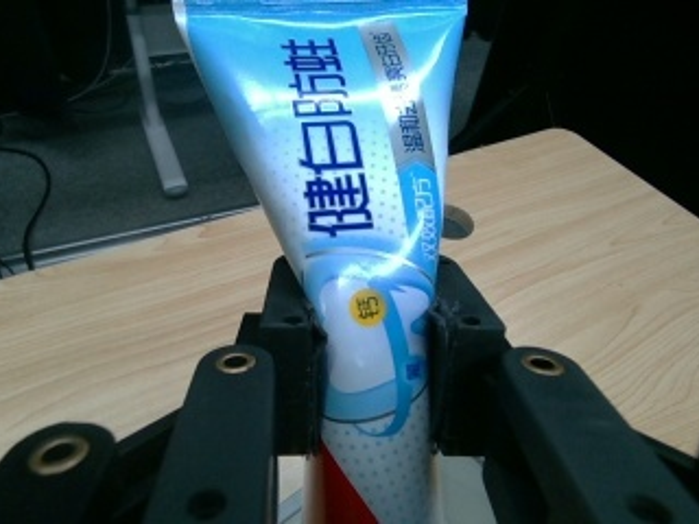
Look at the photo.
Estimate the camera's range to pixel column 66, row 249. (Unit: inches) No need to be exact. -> Close to 46 in.
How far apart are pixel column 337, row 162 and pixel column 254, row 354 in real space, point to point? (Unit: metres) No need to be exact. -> I get 0.04 m.
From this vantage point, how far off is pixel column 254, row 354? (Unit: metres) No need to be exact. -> It's roughly 0.07 m from the lens.
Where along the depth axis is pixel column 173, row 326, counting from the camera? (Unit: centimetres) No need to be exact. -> About 34 cm from the camera.
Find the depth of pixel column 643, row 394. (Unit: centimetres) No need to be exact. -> It's 36 cm away.
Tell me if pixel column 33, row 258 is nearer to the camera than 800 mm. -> no
